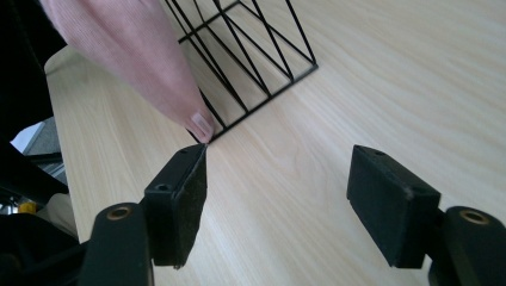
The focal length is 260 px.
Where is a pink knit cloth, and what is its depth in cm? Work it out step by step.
Position in the image: (118, 31)
Opposite edges: (120, 77), (166, 15)
Apparent size = √((166 - 120)² + (77 - 15)²) = 77 px
True size ≈ 6.2 cm
Distance from the camera = focal length · true size / apparent size = 260 · 6.2 / 77 = 20.9 cm
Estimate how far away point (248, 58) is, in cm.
29.8
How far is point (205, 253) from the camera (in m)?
0.238
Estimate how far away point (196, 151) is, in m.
0.095
